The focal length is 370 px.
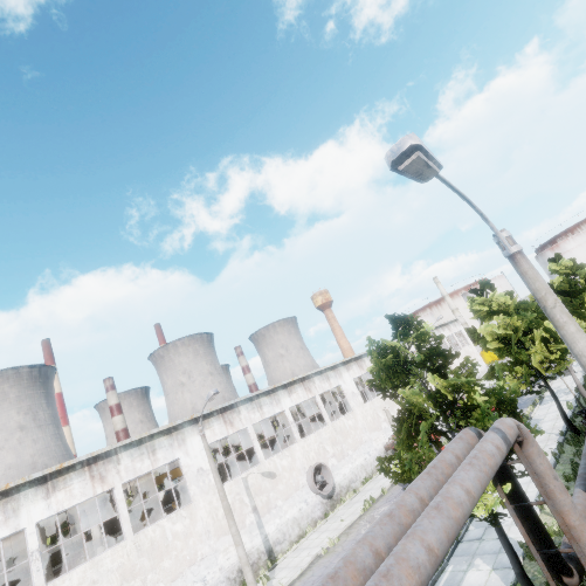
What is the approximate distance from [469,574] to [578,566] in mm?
4967

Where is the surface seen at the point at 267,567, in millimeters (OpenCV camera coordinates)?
(-1656, 16671, 23629)

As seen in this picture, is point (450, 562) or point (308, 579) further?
point (308, 579)

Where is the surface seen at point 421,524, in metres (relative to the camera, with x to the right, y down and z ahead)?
(2.07, 3.76, 6.41)

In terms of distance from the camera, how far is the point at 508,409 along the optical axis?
42.4 feet

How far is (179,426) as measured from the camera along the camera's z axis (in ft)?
80.3

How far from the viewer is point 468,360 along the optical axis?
42.7ft

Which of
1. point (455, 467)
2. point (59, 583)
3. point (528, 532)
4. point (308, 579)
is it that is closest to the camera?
point (455, 467)

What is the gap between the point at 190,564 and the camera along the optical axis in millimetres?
21234

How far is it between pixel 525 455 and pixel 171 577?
1926cm

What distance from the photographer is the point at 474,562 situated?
1534cm

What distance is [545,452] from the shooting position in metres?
21.9

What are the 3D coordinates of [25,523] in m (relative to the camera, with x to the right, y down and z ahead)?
(-12.49, 10.69, 17.44)

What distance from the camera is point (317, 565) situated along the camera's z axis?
21.2 meters

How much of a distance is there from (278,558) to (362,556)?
22.3 meters

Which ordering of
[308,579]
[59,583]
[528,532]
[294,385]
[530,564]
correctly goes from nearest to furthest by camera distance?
[528,532]
[530,564]
[59,583]
[308,579]
[294,385]

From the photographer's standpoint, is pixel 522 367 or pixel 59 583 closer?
pixel 59 583

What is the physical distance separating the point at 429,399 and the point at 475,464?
13.4 ft

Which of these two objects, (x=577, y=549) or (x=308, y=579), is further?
(x=308, y=579)

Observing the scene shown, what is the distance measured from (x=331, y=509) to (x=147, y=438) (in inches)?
603

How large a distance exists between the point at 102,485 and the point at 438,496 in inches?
764

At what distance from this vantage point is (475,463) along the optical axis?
27.0 ft

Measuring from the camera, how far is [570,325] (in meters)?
5.80
